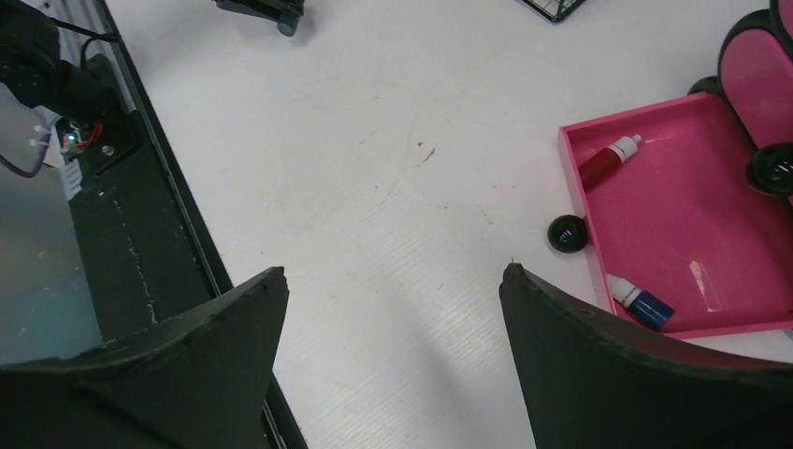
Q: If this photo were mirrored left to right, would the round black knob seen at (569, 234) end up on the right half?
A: no
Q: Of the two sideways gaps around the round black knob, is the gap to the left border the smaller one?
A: no
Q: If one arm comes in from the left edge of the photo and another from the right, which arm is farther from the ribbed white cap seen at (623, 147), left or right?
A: left
